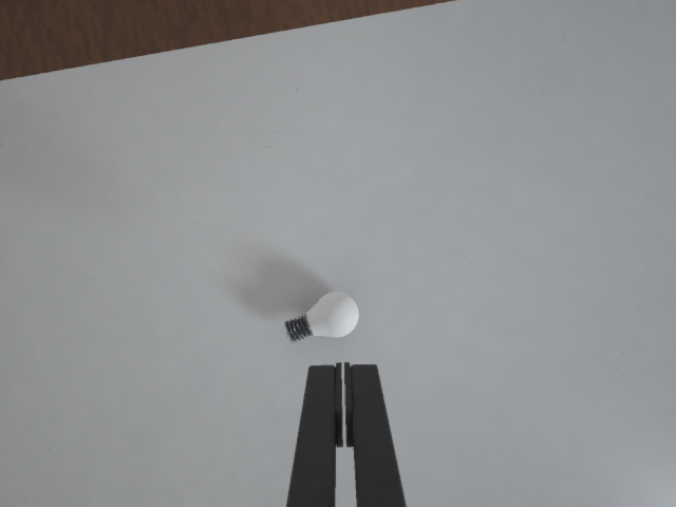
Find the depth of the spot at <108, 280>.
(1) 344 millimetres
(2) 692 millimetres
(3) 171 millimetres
3
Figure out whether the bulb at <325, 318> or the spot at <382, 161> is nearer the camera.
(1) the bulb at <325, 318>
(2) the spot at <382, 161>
1
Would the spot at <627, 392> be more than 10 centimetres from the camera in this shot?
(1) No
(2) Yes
2
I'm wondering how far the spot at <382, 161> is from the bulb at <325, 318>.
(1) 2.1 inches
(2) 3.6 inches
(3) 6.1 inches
2
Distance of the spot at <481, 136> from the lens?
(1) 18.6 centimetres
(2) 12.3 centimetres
1
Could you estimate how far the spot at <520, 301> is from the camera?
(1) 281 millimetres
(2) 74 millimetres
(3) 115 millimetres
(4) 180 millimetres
4
